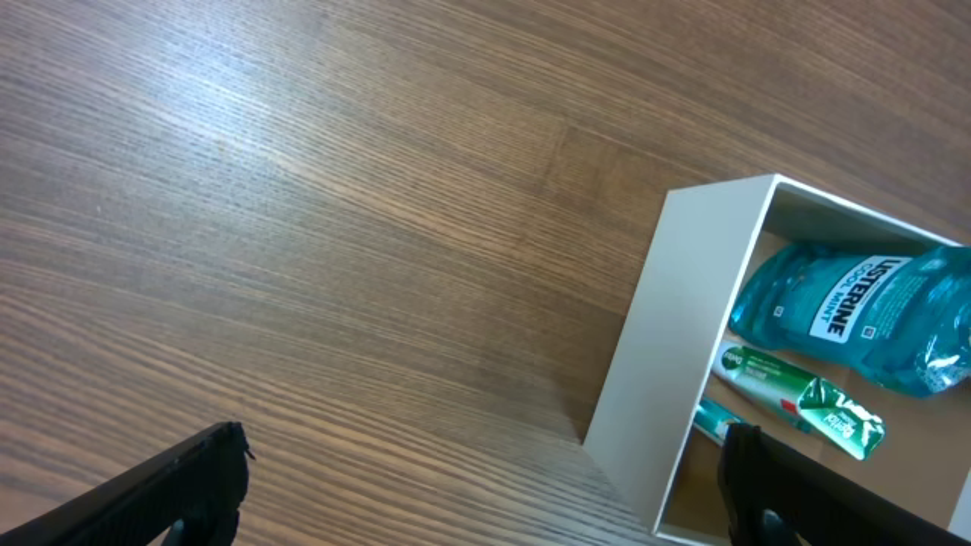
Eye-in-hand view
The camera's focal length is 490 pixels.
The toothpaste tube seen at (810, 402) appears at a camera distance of 25 cm.
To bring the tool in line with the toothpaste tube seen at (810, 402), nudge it right.
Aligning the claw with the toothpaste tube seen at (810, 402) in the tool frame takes 17 cm to the right and 10 cm down.
